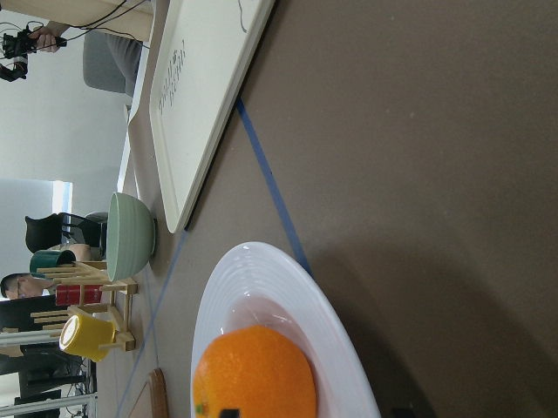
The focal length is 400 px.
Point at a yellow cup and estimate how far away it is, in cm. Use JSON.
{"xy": [84, 331], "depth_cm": 71.0}
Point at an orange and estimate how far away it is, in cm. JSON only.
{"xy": [253, 370], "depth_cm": 19.5}
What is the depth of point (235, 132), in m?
0.348
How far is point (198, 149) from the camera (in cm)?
42.8
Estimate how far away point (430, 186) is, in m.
0.164
